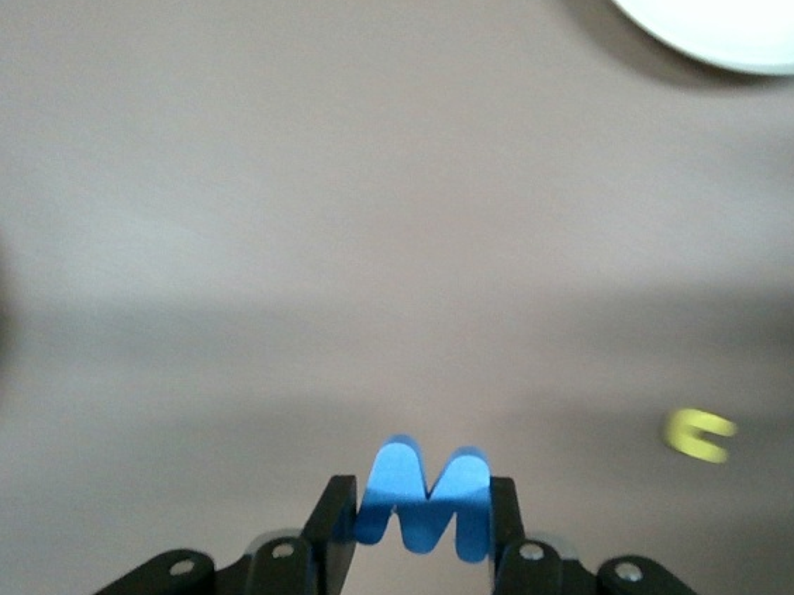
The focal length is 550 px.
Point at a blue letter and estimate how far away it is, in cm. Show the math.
Location: (396, 490)
Edge pixels: (366, 487), (488, 507)
Size in the image = √((488 − 366)² + (507 − 487)²) = 124 px
Real size ≈ 3.2 cm
Depth = focal length × real size / size in the image = 550 × 3.2 / 124 = 14.2 cm
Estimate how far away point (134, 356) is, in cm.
28.3
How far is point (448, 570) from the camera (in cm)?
28.7
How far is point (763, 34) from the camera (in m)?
0.25
